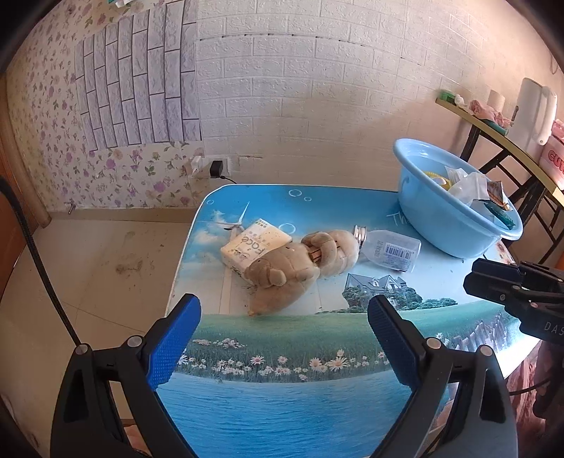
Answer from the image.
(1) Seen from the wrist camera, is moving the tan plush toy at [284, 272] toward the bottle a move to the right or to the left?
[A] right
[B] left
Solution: A
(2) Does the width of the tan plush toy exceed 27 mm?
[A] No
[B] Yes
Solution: B
